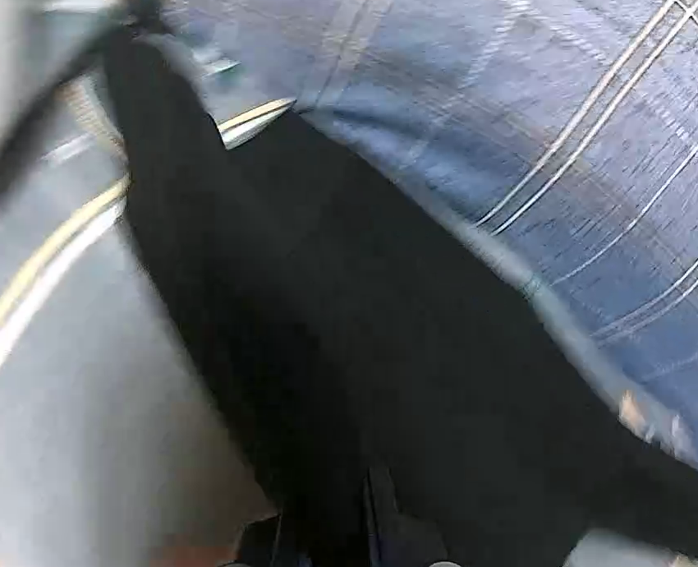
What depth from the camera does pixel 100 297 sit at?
187 mm

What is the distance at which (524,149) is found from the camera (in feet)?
1.103

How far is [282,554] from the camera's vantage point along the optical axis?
0.267ft

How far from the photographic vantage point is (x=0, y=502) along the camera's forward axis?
133 mm

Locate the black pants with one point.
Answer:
(375,343)

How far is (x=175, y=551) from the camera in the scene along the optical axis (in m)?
0.153

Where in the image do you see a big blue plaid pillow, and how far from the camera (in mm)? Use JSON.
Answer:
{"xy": [622, 73], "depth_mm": 287}

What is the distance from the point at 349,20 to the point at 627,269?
285 millimetres

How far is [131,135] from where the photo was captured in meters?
0.203

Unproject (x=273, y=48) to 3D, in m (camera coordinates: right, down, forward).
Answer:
(-0.052, -0.168, 0.331)

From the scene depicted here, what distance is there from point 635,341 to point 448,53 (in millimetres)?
304

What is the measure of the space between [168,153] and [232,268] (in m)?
0.061

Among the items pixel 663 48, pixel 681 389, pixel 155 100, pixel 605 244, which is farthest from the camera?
pixel 681 389

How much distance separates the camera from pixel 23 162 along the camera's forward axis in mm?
196

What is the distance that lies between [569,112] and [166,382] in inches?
11.80

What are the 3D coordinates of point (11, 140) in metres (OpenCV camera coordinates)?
(-0.148, -0.069, 0.183)

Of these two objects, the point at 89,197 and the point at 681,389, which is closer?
the point at 89,197

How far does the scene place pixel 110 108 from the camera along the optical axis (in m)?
0.224

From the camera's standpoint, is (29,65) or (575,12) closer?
(29,65)
